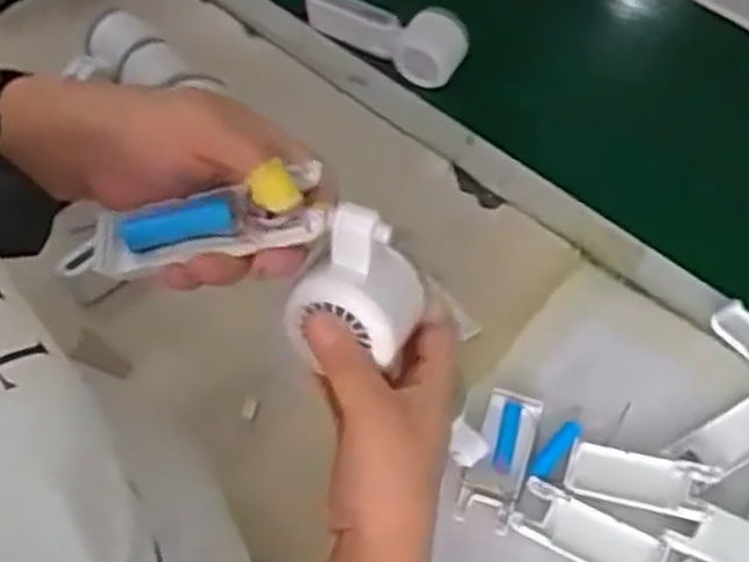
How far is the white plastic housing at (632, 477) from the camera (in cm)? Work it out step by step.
Opposite edges: (564, 471), (703, 503)
True size ≈ 10.3 cm
Size in pixels = √((703 - 564)² + (503 - 471)²) = 143 px
Focal length ≈ 900 px
Distance = focal length × true size / size in pixels = 900 × 10.3 / 143 = 64.8 cm
